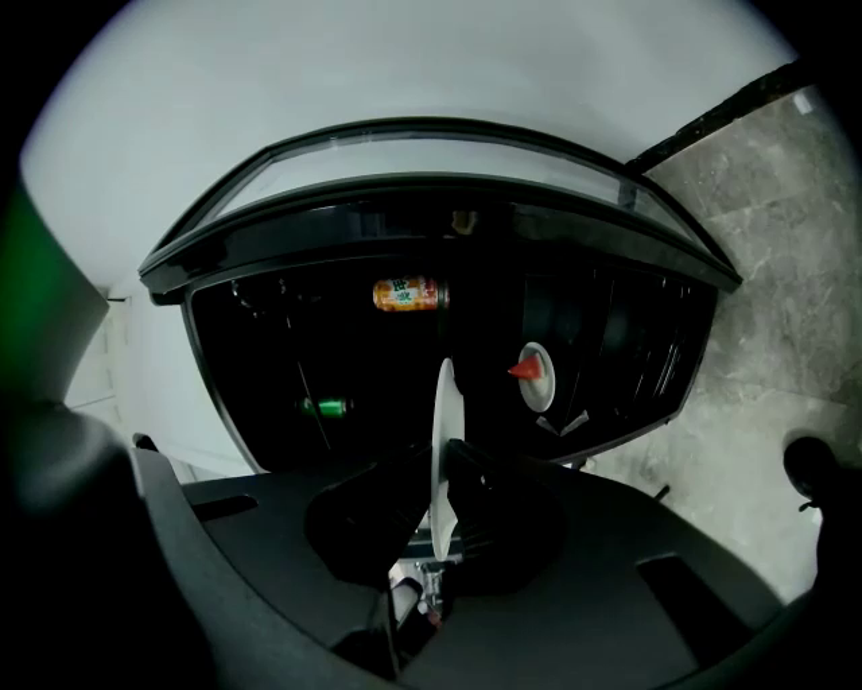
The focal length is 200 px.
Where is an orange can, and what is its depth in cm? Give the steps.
Pixel: (414, 293)
Endpoints: (373, 293), (447, 293)
Apparent size = 447 - 373 = 74 px
Real size ~ 12.2 cm
Distance from the camera = focal length * real size / apparent size = 200 * 12.2 / 74 = 33.0 cm
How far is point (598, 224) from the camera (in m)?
0.125
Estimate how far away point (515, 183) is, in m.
0.108
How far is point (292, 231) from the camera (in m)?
0.119
